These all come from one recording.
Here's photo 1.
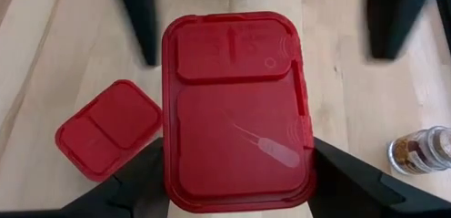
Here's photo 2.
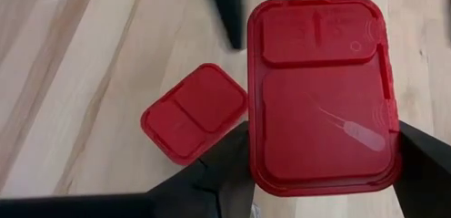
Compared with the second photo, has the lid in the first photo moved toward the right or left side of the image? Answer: left
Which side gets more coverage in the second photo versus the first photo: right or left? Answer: left
